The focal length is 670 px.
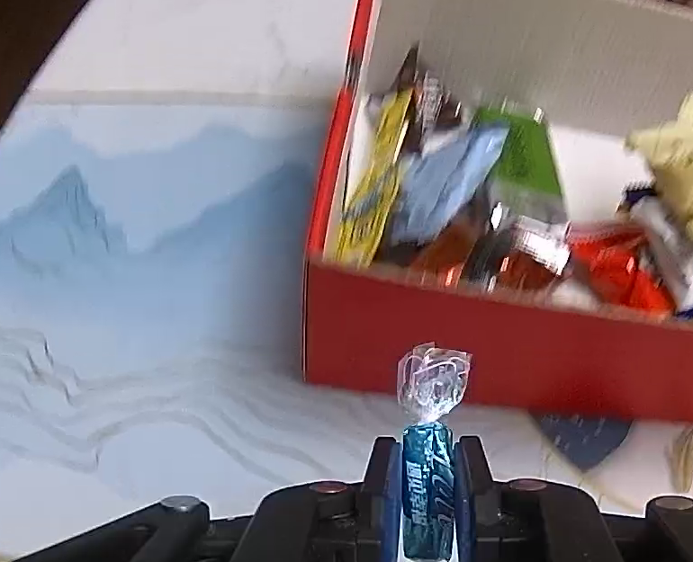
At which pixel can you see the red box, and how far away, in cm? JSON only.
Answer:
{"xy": [579, 354], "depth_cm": 25.6}

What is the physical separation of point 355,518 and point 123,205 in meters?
0.314

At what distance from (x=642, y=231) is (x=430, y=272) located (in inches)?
5.34

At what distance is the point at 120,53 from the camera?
44.7 cm

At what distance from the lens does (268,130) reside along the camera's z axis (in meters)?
0.411

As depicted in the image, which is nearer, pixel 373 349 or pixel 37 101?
pixel 373 349

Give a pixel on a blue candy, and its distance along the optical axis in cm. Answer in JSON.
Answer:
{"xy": [428, 499], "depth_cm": 12.6}

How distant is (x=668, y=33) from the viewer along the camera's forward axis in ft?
1.158

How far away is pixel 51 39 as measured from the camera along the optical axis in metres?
1.600

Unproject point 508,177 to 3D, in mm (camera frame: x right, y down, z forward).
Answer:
(87, -57, 357)

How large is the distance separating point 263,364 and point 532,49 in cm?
24.3

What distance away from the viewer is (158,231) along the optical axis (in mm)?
365

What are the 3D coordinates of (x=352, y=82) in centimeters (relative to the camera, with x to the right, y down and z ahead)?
(0.1, -8.7, 28.9)

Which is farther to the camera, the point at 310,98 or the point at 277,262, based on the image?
the point at 310,98

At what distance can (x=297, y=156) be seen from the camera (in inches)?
15.81

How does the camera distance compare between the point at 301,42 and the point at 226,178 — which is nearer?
the point at 226,178

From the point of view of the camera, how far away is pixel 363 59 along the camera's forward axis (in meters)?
0.306

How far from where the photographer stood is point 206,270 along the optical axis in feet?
1.161

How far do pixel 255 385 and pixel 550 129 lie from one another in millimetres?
258
